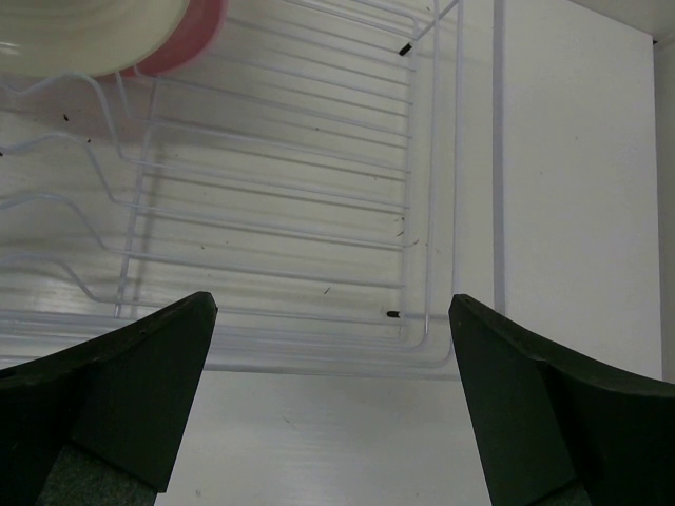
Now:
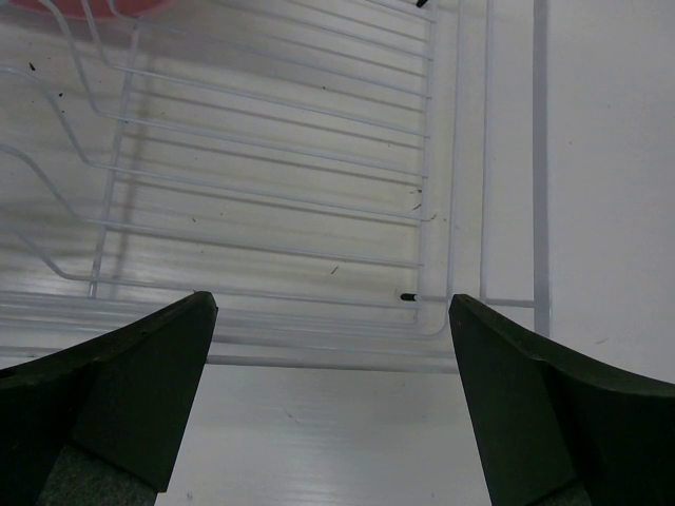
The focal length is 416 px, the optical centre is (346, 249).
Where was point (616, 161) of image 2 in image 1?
[585, 188]
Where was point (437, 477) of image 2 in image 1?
[420, 477]
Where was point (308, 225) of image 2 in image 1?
[303, 251]
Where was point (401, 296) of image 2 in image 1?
[387, 313]
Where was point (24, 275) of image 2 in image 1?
[59, 297]
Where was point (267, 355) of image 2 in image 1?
[267, 366]
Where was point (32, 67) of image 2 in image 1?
[65, 118]
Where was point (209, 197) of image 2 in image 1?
[216, 228]
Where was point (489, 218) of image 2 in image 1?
[467, 242]
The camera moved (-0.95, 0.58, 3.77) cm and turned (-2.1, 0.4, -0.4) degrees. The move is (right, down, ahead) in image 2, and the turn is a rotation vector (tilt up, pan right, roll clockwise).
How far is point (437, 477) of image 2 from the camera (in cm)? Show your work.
In image 1: (420, 477)
Lens distortion: small
Corrected for the turn = (420, 477) rotated by (2.1, -0.4, 0.4) degrees = (414, 458)
Parallax in x = 414 - 437 = -23 px
Pixels from centre = 414 - 346 = 68 px
Depth = (focal length * move right - pixels from centre * move ahead) / parallax = (416 * (-0.95) - 68 * 3.77) / (-23) = (-395.2 - 256.36) / (-23) = -651.56 / (-23) = 28.3 cm
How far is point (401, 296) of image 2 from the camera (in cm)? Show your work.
In image 1: (387, 313)
Lens distortion: small
Corrected for the turn = (387, 313) rotated by (2.1, -0.4, 0.4) degrees = (383, 298)
Parallax in x = 383 - 401 = -18 px
Pixels from centre = 383 - 346 = 37 px
Depth = (focal length * move right - pixels from centre * move ahead) / parallax = (416 * (-0.95) - 37 * 3.77) / (-18) = (-395.2 - 139.49) / (-18) = -534.69 / (-18) = 29.7 cm
